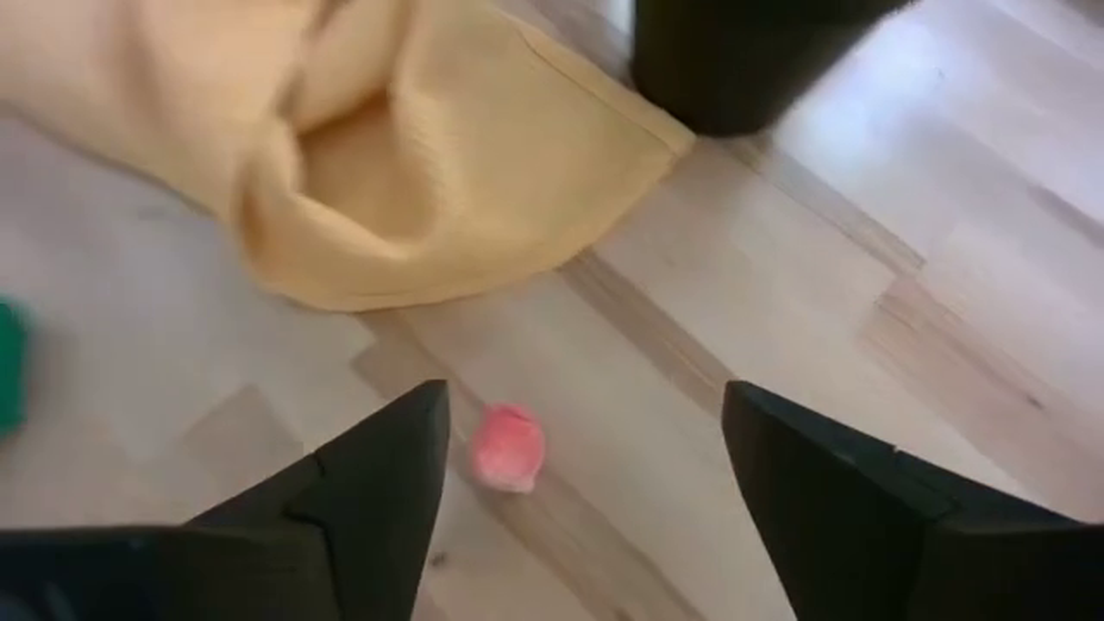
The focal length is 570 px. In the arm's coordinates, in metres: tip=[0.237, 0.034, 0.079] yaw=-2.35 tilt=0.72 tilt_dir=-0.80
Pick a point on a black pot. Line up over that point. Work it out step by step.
Black pot: pixel (742, 62)
Going straight down, the gripper lands at: (571, 458)
Gap right in the picture ≈ 0.061 m
Gap up in the picture ≈ 0.136 m
Picture right, in the arm's axes = (cos(yaw), sin(yaw)) = (cos(-2.35), sin(-2.35)) = (-0.703, -0.711)
Picture up, in the arm's axes = (-sin(yaw), cos(yaw)) = (0.711, -0.703)
Move = gap right × picture right + gap up × picture up = 0.061 × (-0.703, -0.711) + 0.136 × (0.711, -0.703) = (0.054, -0.139) m
Goal = tip + move = (0.237, 0.034) + (0.054, -0.139) = (0.291, -0.105) m
Distance to move = √(0.054² + (-0.139)²) = 0.149 m
Lined up before the move (within 0.02 m)? 0.149 ≥ 0.02, so no
